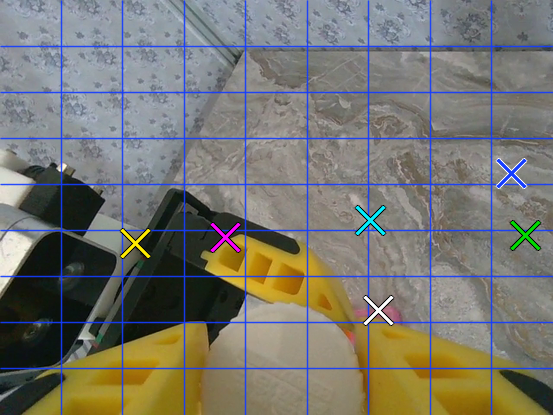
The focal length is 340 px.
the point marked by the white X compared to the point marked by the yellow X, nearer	point marked by the yellow X
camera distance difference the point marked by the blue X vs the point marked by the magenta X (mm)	240
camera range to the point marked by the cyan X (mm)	458
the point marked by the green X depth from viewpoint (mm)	353
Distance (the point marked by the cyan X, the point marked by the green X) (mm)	173
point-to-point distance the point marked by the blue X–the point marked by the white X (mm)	219
